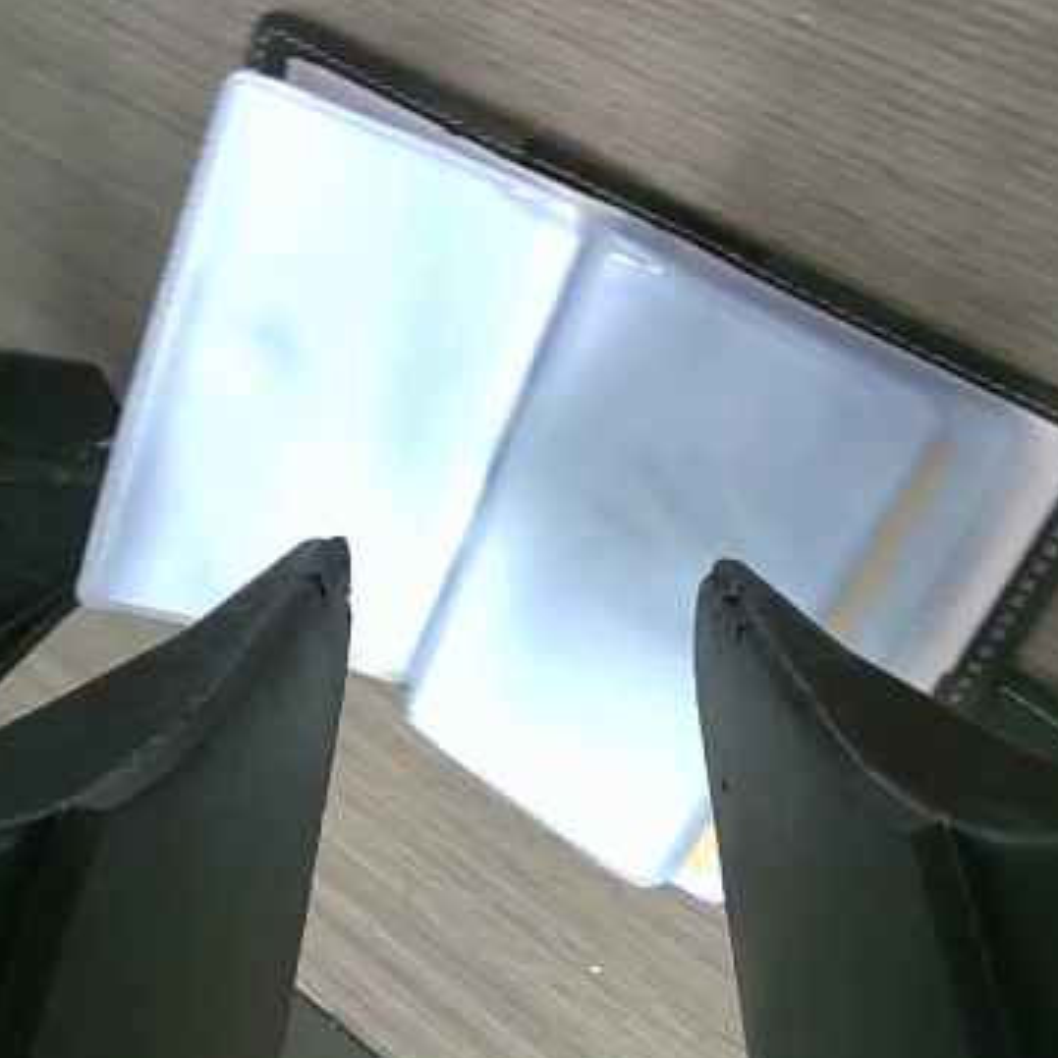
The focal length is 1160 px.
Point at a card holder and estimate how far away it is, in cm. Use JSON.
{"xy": [452, 346], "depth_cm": 18.9}
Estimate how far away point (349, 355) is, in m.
0.191
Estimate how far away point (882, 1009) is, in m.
0.070
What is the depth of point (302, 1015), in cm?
25.9
